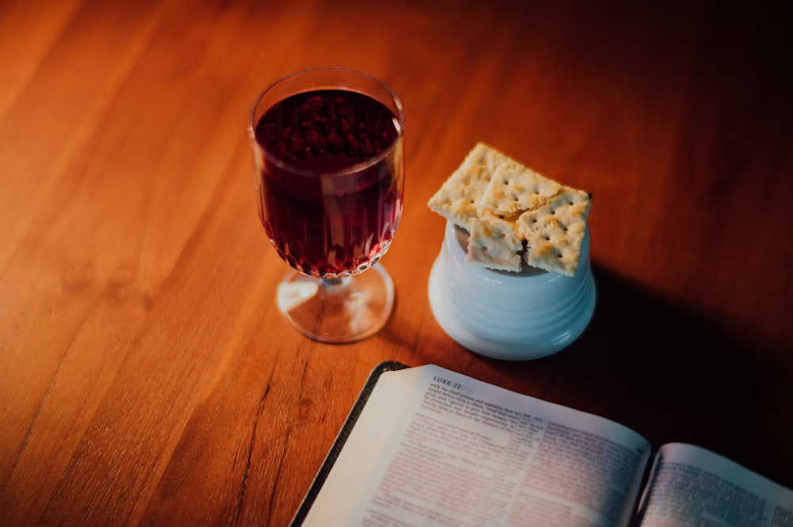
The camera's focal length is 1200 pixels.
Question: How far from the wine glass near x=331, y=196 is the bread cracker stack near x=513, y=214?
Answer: Just about 9.8 centimeters.

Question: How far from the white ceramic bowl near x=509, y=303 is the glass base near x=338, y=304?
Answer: Just about 9.7 centimeters.

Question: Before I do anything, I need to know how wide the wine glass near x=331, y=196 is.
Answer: Looks like 6.8 centimeters.

